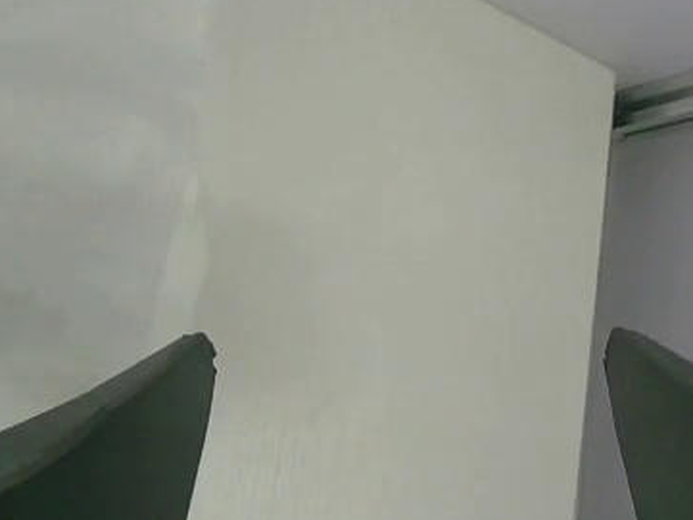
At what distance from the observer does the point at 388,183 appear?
0.41 meters

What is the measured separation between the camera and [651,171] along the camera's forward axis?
1.747 ft

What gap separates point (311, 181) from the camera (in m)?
0.39

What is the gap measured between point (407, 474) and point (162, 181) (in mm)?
200

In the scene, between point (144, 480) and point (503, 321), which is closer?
point (144, 480)

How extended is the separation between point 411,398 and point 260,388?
9.0 cm

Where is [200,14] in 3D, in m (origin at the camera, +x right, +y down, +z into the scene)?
(-0.068, -0.116, 0.362)

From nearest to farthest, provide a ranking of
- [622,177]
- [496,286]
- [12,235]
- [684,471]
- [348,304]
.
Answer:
[684,471], [12,235], [348,304], [496,286], [622,177]

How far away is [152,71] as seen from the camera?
0.35m

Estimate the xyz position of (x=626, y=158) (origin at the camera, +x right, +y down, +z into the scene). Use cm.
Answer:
(21.3, -7.7, 55.2)

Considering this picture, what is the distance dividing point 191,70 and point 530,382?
0.27 metres

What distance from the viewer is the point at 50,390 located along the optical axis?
0.31 m

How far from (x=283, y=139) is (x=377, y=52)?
0.262 feet

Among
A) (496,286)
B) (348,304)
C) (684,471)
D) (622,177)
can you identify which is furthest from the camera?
(622,177)

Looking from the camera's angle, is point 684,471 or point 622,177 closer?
point 684,471

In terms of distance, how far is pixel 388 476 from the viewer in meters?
0.40

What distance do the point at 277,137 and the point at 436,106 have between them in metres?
0.10

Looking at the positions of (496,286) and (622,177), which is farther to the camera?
(622,177)

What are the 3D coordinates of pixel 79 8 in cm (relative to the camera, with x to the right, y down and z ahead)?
(-11.4, -10.9, 33.4)

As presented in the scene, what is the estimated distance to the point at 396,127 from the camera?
416mm

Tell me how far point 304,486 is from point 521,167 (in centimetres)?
23.2

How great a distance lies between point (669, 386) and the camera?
11.2cm

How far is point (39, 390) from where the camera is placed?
309mm
